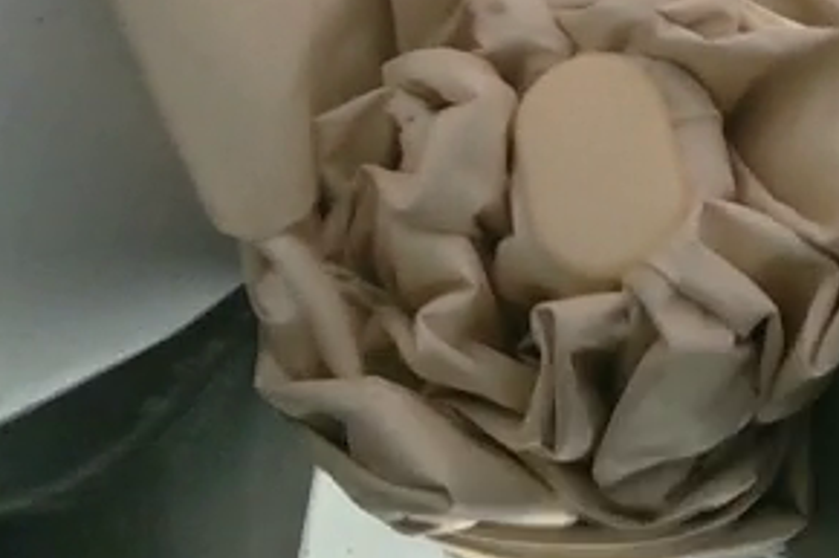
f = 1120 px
Planning a pinch grasp: is the small tan cap narrower than the 1.4 inches finger gap? Reply YES or NO.
YES
Work out how far the bunched canopy is from the camera's viewpoint. Report lengths in inches. Leave out the unit.
3.9
Camera distance of the small tan cap? Report lengths in inches. Leave out the unit.
3.9
